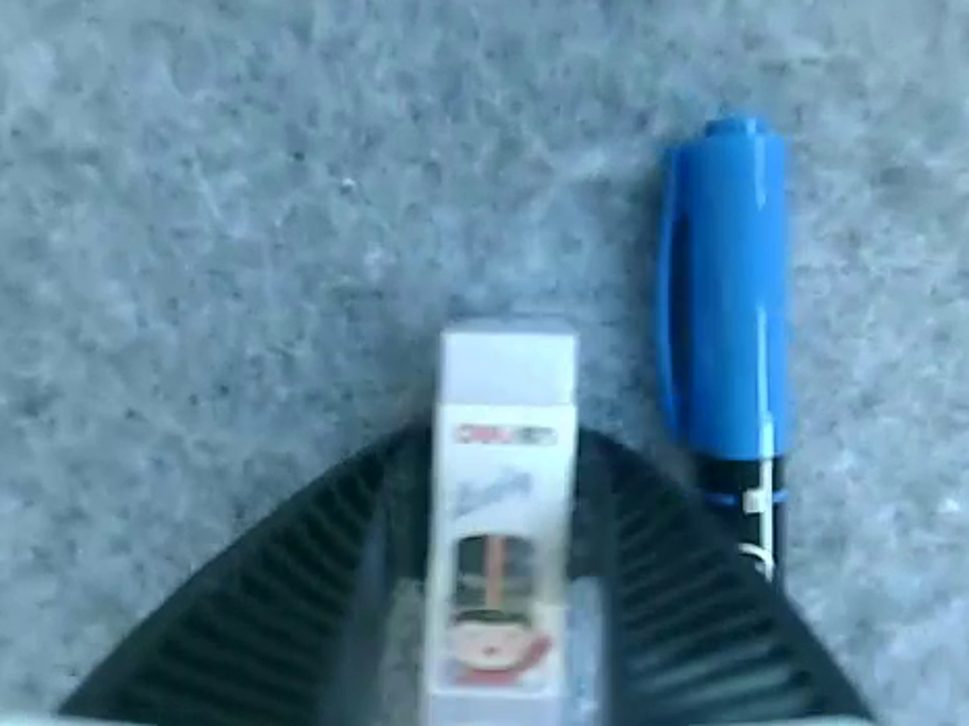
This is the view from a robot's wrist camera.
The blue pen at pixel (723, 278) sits 11.1 cm from the camera.
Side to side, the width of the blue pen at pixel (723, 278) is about 1.6 cm.
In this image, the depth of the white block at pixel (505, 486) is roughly 10.6 cm.
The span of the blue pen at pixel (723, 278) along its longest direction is 4.8 cm.
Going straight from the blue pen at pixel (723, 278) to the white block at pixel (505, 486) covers 3.5 cm.
